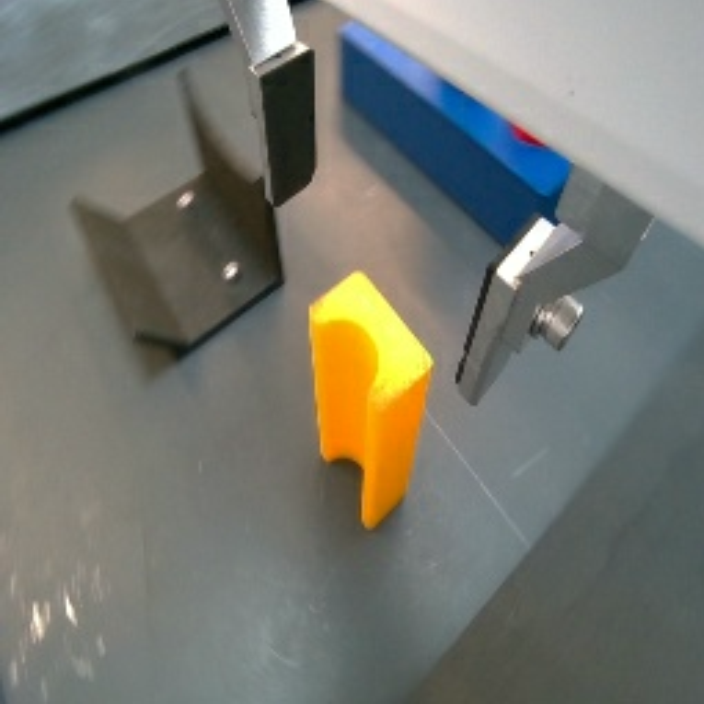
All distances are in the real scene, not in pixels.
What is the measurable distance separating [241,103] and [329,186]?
0.134 m

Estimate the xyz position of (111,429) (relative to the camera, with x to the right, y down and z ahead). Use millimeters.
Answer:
(-151, 37, 268)

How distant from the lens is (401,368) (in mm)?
168

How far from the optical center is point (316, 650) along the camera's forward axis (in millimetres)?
215

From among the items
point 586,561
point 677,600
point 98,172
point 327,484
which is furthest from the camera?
point 98,172

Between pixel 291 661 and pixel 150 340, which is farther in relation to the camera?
pixel 150 340

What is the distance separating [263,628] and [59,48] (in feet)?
1.500

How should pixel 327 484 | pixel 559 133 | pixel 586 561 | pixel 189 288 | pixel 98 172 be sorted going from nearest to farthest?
pixel 559 133, pixel 586 561, pixel 327 484, pixel 189 288, pixel 98 172

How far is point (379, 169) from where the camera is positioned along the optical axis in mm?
383

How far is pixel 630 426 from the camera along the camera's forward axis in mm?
267

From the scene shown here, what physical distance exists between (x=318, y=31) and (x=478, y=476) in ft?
1.391

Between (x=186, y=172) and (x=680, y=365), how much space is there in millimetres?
397

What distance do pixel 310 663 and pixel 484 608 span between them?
0.292ft

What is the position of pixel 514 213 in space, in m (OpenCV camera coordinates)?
(0.119, -0.076, 0.317)

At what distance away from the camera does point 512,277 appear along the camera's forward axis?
10.1cm

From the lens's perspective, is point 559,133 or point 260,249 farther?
point 260,249

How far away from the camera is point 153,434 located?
10.51 inches

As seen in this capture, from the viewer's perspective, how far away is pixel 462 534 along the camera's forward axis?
241 millimetres

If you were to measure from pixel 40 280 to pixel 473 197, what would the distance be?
0.340 metres

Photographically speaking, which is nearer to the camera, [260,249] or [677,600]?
[677,600]

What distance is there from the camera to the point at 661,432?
0.801ft

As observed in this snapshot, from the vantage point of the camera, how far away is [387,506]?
23.6cm

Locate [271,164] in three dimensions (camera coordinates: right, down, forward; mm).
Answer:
(-26, -45, 138)
